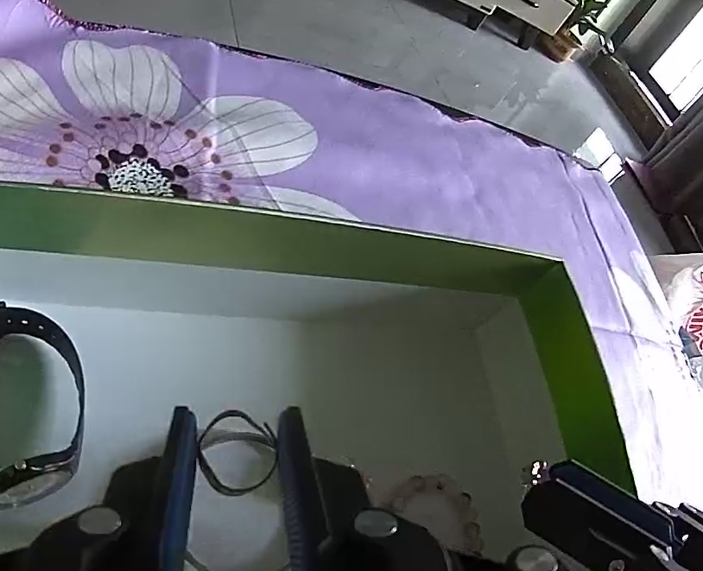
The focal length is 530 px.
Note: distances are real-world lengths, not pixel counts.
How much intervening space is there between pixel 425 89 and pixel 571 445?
136.5cm

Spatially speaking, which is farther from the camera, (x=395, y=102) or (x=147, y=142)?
(x=395, y=102)

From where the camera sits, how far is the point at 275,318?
0.237 metres

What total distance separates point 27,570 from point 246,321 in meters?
0.174

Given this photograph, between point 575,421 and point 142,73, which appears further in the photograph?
point 142,73

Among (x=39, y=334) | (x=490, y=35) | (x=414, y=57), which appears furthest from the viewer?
(x=490, y=35)

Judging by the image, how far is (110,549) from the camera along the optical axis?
6.9 cm

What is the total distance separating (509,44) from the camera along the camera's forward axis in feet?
6.817

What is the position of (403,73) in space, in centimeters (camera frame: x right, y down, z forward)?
(16.8, -59.4, 142.5)

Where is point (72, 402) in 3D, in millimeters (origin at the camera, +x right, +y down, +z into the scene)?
(-102, 45, 174)

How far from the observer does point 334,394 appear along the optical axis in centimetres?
23.4

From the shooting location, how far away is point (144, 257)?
0.580 feet

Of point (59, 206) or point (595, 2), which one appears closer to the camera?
point (59, 206)

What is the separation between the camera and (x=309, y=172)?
1.006 ft

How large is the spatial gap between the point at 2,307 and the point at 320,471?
0.443 ft

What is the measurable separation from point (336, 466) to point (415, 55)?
1.629m

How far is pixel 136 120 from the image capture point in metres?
0.257

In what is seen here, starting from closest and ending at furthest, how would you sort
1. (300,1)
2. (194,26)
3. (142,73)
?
(142,73) < (194,26) < (300,1)

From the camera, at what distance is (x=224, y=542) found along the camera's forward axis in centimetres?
17.7

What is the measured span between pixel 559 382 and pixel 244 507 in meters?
0.158

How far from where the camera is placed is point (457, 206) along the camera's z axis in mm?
364

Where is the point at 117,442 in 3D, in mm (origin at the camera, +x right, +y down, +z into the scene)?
(-84, 59, 176)

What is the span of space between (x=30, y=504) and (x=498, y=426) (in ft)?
0.749
